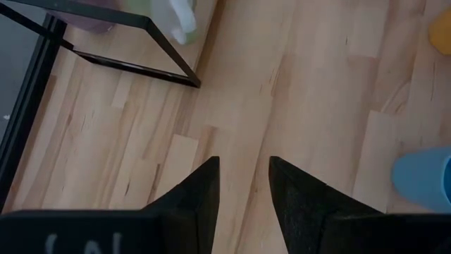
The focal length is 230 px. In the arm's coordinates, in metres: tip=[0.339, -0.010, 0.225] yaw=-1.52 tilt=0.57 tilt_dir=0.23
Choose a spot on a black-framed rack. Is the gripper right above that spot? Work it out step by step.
Black-framed rack: at (118, 17)
Where the gripper would land: (252, 175)
Offset right in the image ≈ -0.106 m
Offset up in the image ≈ 0.126 m
Image right, in the arm's axes = (cos(yaw), sin(yaw)) = (cos(-1.52), sin(-1.52)) = (0.051, -0.999)
Image up, in the arm's axes = (-sin(yaw), cos(yaw)) = (0.999, 0.051)
Move = offset right × image right + offset up × image up = -0.106 × (0.051, -0.999) + 0.126 × (0.999, 0.051) = (0.120, 0.112) m
Target = tip + move = (0.339, -0.010) + (0.120, 0.112) = (0.459, 0.102) m
Length of the move = √(0.120² + 0.112²) = 0.164 m
Lined up (within 0.02 m)? 0.164 ≥ 0.02, so no
